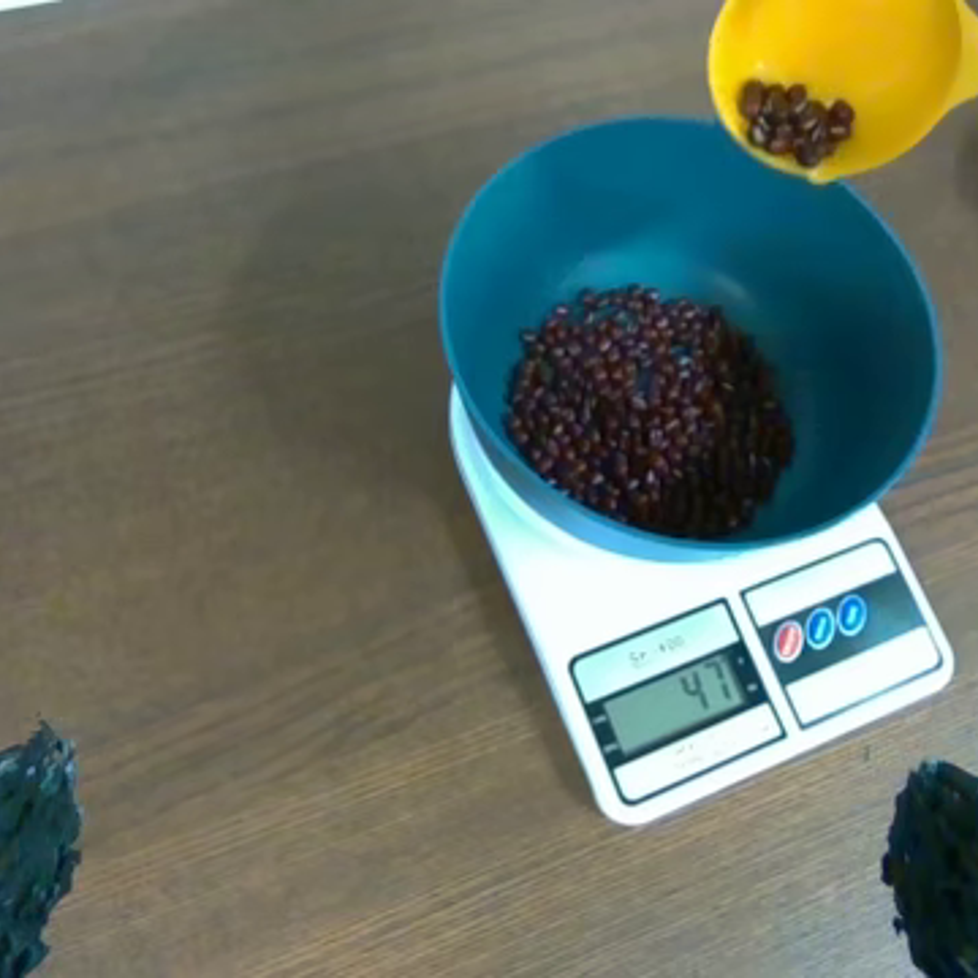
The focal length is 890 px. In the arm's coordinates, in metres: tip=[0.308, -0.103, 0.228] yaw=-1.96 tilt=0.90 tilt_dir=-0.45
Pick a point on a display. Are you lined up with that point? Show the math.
Display: pixel (677, 691)
Spot straight below the gripper: (449, 875)
Gap right in the picture ≈ 0.082 m
Gap up in the picture ≈ 0.063 m
Picture right, in the arm's axes = (cos(yaw), sin(yaw)) = (cos(-1.96), sin(-1.96)) = (-0.379, -0.925)
Picture up, in the arm's axes = (-sin(yaw), cos(yaw)) = (0.925, -0.379)
Move = gap right · picture right + gap up · picture up = 0.082 · (-0.379, -0.925) + 0.063 · (0.925, -0.379) = (0.027, -0.100) m
Target = tip + move = (0.308, -0.103) + (0.027, -0.100) = (0.335, -0.203) m
Distance to move = √(0.027² + (-0.100)²) = 0.104 m
Lined up (within 0.02 m)? 0.104 ≥ 0.02, so no
